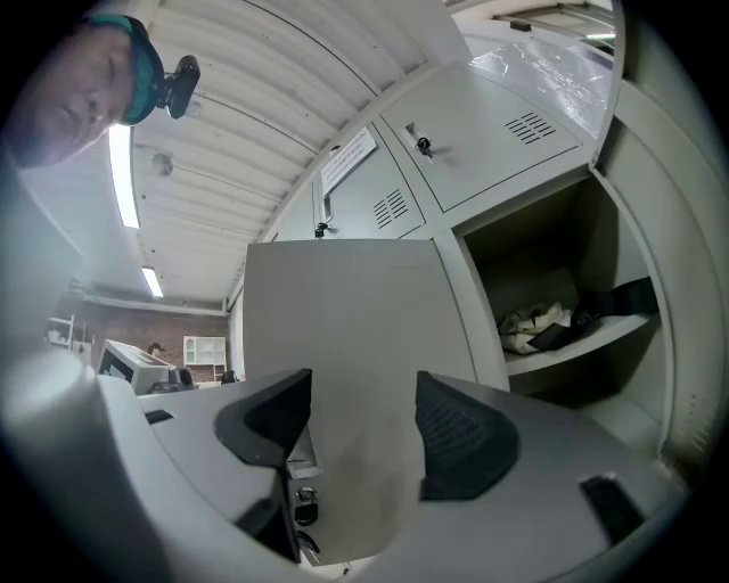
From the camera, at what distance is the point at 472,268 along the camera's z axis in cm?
21.5

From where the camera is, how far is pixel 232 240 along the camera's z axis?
209.3 centimetres

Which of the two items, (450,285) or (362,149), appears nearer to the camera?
(450,285)

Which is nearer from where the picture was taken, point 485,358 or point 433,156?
point 485,358

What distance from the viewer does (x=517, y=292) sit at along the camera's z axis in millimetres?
441

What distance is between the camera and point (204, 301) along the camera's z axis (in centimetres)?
336.9

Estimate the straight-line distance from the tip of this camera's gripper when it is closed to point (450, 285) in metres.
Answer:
0.18

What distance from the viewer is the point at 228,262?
2.51 m

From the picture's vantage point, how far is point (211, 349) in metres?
3.18

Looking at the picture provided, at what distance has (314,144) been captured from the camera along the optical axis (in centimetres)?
125.0

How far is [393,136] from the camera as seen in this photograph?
0.33m

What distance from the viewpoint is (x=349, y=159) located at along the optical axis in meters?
0.43

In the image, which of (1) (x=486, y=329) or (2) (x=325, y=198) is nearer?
(1) (x=486, y=329)

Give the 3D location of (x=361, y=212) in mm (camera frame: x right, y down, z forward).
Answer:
(-6, -168, 364)

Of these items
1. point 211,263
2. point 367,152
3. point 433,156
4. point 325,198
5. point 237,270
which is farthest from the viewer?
point 237,270

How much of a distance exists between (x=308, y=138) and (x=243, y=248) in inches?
76.22

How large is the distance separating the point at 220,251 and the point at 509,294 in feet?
10.73

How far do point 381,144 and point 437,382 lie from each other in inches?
19.37

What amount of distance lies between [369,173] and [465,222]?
265 millimetres

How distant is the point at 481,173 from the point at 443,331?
0.796 feet

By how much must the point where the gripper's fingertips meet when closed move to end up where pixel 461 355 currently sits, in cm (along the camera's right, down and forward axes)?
(12.7, 3.1, 8.1)

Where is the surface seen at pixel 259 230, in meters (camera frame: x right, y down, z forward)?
(-1.449, -0.789, 2.090)

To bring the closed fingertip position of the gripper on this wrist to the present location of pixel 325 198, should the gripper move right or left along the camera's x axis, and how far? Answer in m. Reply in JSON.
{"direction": "left", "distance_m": 0.110}

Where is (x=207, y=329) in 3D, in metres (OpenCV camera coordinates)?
(-3.826, 1.028, 3.281)

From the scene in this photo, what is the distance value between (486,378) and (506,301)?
0.43 meters

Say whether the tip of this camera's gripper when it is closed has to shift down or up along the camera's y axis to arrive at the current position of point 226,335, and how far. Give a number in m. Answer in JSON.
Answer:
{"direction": "down", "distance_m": 1.159}

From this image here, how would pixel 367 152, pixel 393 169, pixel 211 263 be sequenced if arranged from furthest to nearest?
pixel 211 263
pixel 367 152
pixel 393 169
